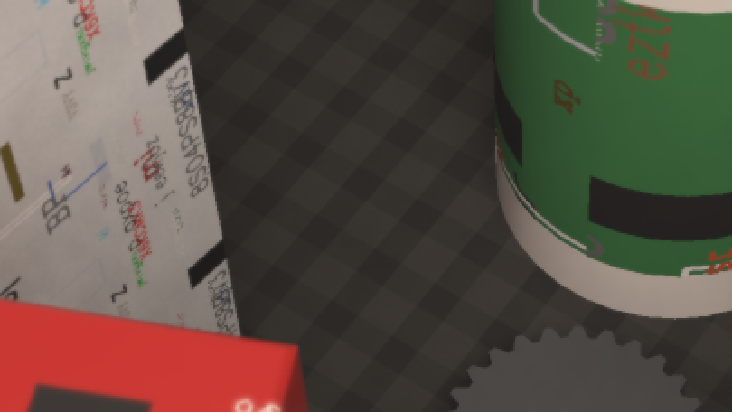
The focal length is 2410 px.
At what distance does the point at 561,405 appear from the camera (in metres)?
0.442

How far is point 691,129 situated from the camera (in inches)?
16.06

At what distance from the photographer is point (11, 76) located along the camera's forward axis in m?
0.340

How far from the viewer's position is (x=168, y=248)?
15.87 inches

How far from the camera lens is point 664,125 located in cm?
40.8

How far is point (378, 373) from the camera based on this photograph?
1.496 feet

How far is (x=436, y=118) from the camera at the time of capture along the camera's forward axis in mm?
489
